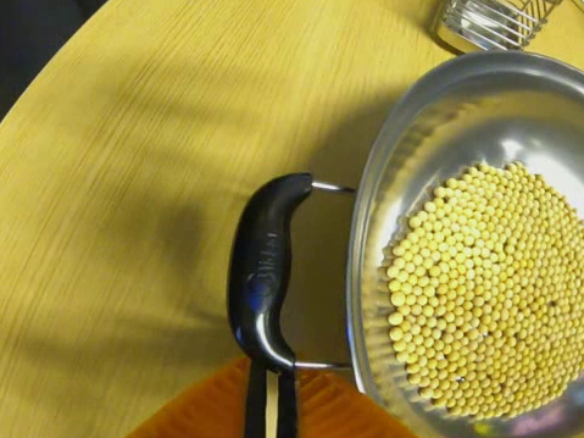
depth of the spot at (x=134, y=96)
I need it in inches.
=> Around 8.8 inches
Need to know if the spot at (x=460, y=177) is further from the camera than the spot at (x=66, y=333).
=> Yes
How far does the spot at (x=34, y=61) sit from the spot at (x=460, y=177), in inches?
=> Around 26.9 inches
Estimate depth: the spot at (x=132, y=286). I need it in inches.
=> Around 7.3 inches
